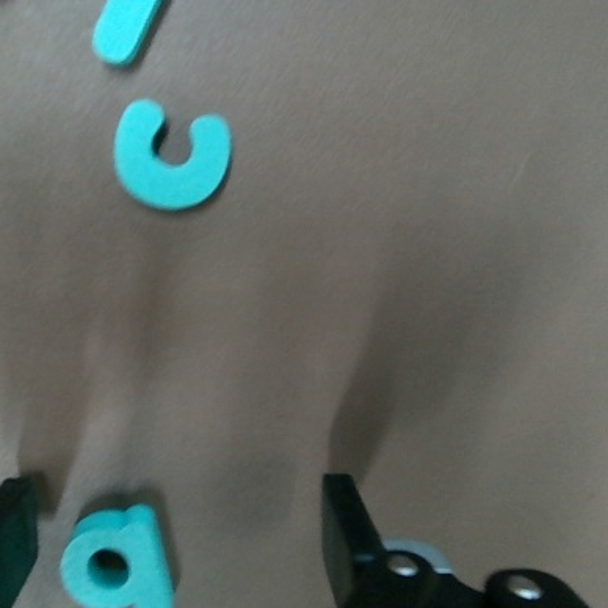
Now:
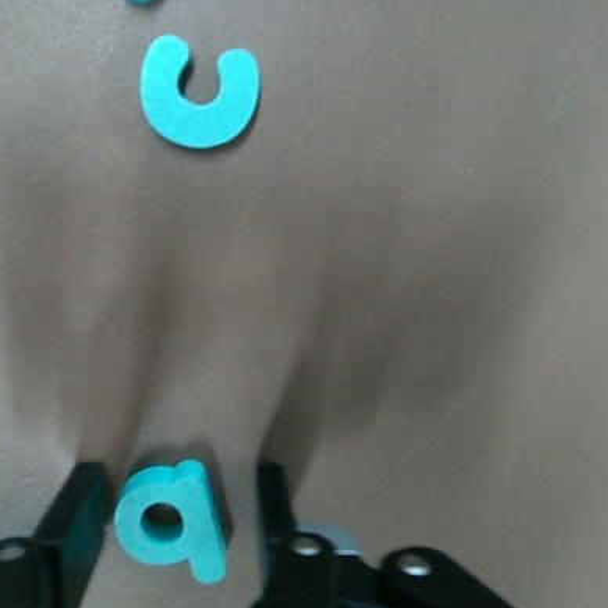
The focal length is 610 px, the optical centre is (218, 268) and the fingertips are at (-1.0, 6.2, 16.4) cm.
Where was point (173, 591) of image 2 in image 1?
out of view
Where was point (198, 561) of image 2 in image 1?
out of view
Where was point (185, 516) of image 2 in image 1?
[132, 562]
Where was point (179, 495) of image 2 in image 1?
[127, 541]
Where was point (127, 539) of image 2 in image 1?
[73, 584]
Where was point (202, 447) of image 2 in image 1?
[153, 492]
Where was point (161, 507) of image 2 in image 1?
[109, 552]
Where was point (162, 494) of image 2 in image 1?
[110, 539]
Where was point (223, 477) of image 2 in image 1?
[172, 522]
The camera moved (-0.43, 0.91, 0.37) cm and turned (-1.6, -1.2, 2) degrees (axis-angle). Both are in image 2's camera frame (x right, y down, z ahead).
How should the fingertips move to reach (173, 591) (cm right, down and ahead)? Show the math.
Match in image 1: out of view, so can't triangulate
Estimated depth ≈ 16.2 cm
Right of the camera = (x − centre x) × depth ÷ focal length = (173 − 218) × 16.2 ÷ 610 = -1.2 cm
Down from the camera = (y − centre y) × depth ÷ focal length = (591 − 268) × 16.2 ÷ 610 = 8.6 cm
Offset = (right, down, depth) − fingertips = (-1.2, 8.6, 16.2) − (-1.0, 6.2, 16.4) = (-0.2, 2.4, -0.2) cm
Between the fingers? no
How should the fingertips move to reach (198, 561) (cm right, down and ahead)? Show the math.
Match in image 1: out of view, so can't triangulate
Estimated depth ≈ 15.3 cm
Right of the camera = (x − centre x) × depth ÷ focal length = (198 − 218) × 15.3 ÷ 610 = -0.5 cm
Down from the camera = (y − centre y) × depth ÷ focal length = (561 − 268) × 15.3 ÷ 610 = 7.3 cm
Offset = (right, down, depth) − fingertips = (-0.5, 7.3, 15.3) − (-1.0, 6.2, 16.4) = (0.5, 1.1, -1.1) cm
Between the fingers? maybe
